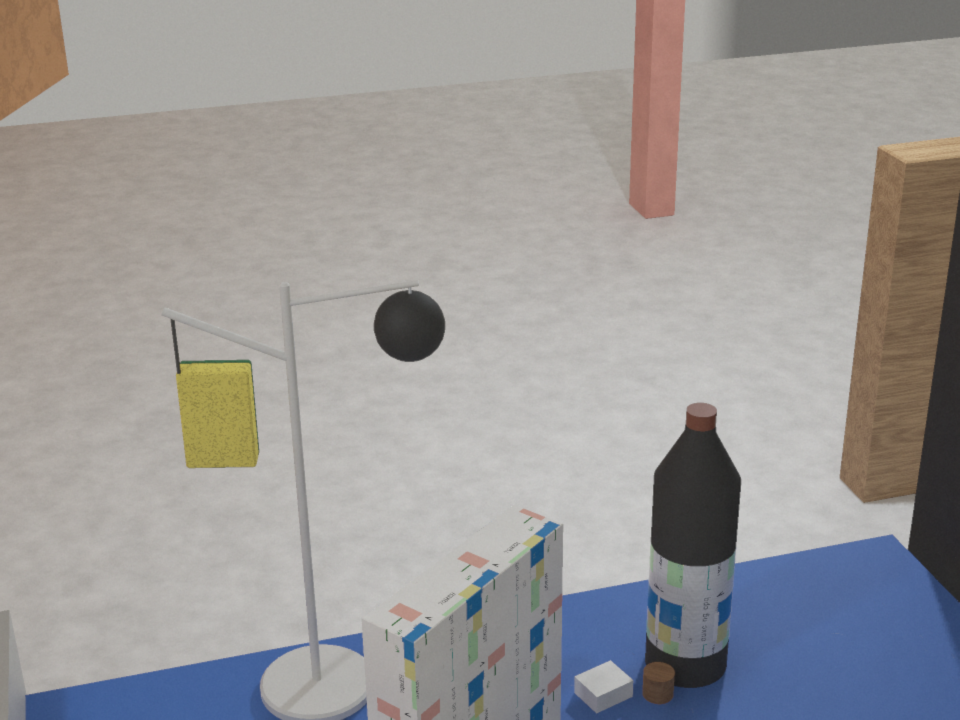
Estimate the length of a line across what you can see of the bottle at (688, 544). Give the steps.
Real span: about 8.5 cm
Edge pixels: (650, 541), (735, 548)
Span in pixels = sqrt((735 - 650)^2 + (548 - 541)^2) = 85 px
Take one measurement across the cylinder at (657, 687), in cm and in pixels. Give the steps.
Real span: about 4.2 cm
Edge pixels: (657, 703), (659, 662)
Span in pixels = sqrt((659 - 657)^2 + (703 - 662)^2) = 41 px
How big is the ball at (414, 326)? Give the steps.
Real span: about 6.4 cm
Edge pixels: (374, 326), (444, 326)
Span in pixels = 444 - 374 = 70 px
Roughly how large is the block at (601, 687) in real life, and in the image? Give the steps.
Real span: about 5.4 cm
Edge pixels: (580, 697), (627, 675)
Span in pixels = sqrt((627 - 580)^2 + (697 - 675)^2) = 52 px
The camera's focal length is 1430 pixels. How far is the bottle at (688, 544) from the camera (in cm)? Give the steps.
Distance from the camera = focal length * real span / span in pixels = 1430 * 8.5 / 85 = 143.0 cm
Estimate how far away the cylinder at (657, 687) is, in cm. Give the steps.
Distance from the camera = focal length * real span / span in pixels = 1430 * 4.2 / 41 = 146.5 cm
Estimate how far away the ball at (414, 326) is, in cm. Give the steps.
Distance from the camera = focal length * real span / span in pixels = 1430 * 6.4 / 70 = 130.7 cm
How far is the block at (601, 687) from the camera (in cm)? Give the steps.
Distance from the camera = focal length * real span / span in pixels = 1430 * 5.4 / 52 = 148.5 cm
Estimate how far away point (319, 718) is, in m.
1.459
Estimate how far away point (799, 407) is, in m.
3.321
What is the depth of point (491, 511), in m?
2.944
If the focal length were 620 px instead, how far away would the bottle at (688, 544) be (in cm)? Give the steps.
Distance from the camera = focal length * real span / span in pixels = 620 * 8.5 / 85 = 62.0 cm
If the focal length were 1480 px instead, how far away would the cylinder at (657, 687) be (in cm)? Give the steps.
Distance from the camera = focal length * real span / span in pixels = 1480 * 4.2 / 41 = 151.6 cm
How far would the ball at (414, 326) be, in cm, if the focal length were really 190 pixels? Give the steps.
Distance from the camera = focal length * real span / span in pixels = 190 * 6.4 / 70 = 17.4 cm
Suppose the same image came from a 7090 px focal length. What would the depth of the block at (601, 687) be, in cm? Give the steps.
Distance from the camera = focal length * real span / span in pixels = 7090 * 5.4 / 52 = 736.3 cm
